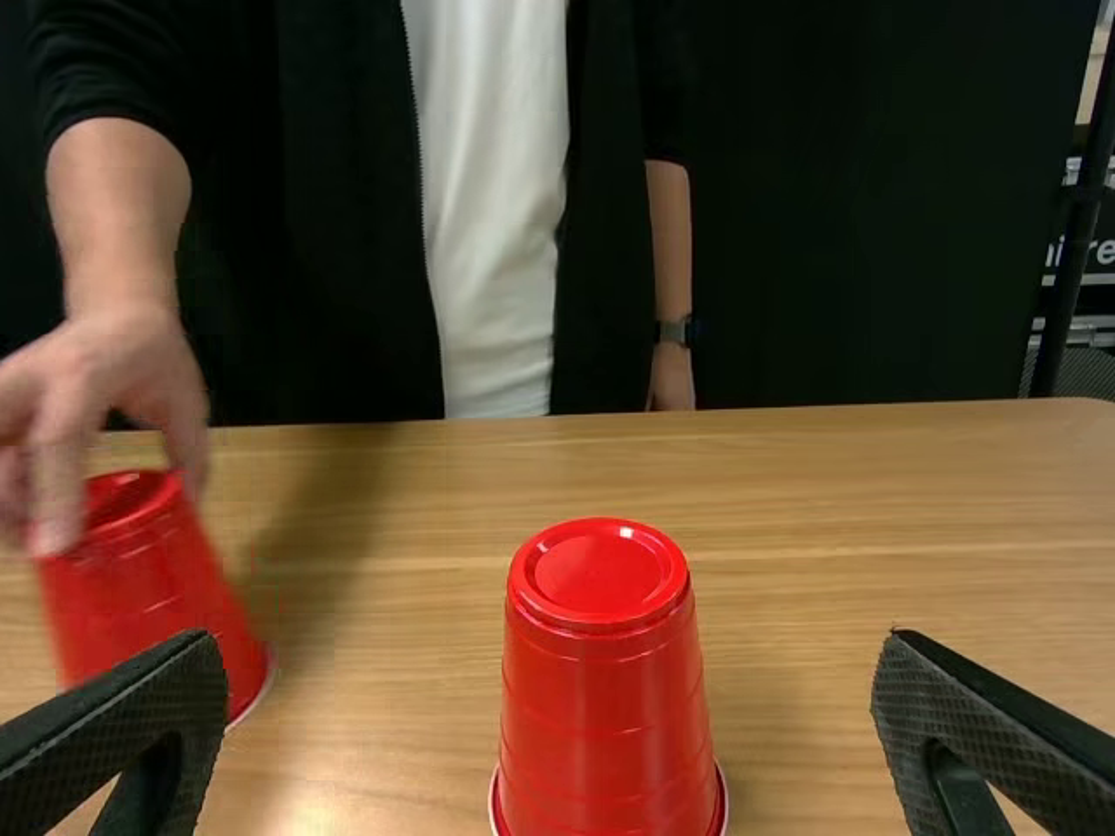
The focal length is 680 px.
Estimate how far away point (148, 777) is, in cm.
8.3
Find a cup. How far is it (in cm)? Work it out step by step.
Location: (605, 741)
Edge pixels: (504, 677), (702, 677)
Apparent size = 702 - 504 = 198 px
True size ~ 7.0 cm
Depth = focal length * true size / apparent size = 680 * 7.0 / 198 = 24.0 cm
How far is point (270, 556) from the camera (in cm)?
45.6
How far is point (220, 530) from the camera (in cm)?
49.2
